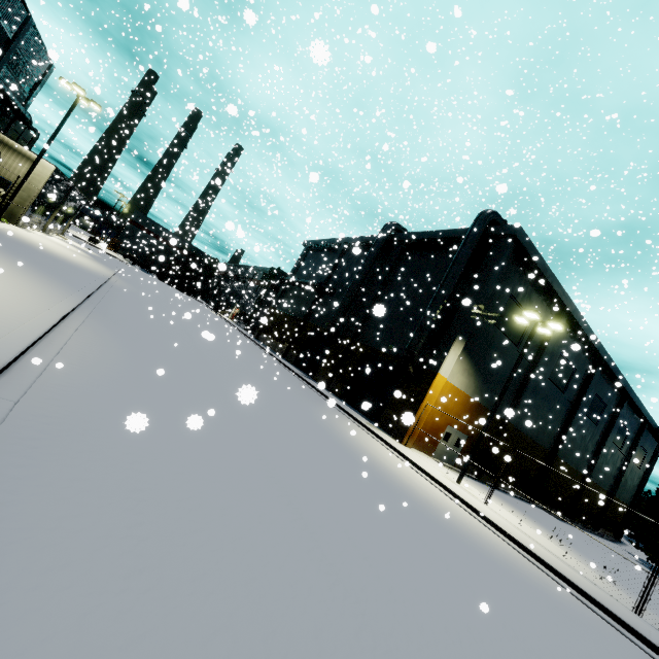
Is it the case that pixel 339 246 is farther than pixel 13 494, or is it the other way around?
pixel 339 246

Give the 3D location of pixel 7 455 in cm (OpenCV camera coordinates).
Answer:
(-353, 138, 362)

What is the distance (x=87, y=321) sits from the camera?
10.3 metres

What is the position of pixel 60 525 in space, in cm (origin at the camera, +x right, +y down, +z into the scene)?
(-257, 187, 315)

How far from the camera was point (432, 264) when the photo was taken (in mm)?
26375

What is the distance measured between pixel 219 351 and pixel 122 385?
12.0m

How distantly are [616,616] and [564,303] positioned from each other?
2142cm

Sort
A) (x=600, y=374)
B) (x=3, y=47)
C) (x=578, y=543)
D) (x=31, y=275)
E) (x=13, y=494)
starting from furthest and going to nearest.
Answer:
(x=600, y=374), (x=3, y=47), (x=578, y=543), (x=31, y=275), (x=13, y=494)

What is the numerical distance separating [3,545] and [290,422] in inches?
369

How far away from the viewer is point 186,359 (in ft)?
41.3

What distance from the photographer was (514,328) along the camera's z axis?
24750 millimetres

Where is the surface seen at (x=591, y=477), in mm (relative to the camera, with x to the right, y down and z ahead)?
(29054, 16382, 36531)

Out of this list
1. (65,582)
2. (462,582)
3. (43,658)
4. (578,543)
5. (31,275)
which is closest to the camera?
(43,658)

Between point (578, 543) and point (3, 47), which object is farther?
point (3, 47)

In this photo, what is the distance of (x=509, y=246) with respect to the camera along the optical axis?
2155cm

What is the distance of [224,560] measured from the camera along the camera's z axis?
384cm

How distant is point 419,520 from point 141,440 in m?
7.50

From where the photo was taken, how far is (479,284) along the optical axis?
70.2 feet

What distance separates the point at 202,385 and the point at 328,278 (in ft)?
95.5

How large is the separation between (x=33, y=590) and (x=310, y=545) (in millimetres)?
3490

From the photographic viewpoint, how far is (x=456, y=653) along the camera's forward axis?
4.48 meters

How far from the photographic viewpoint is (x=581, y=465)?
1409 inches
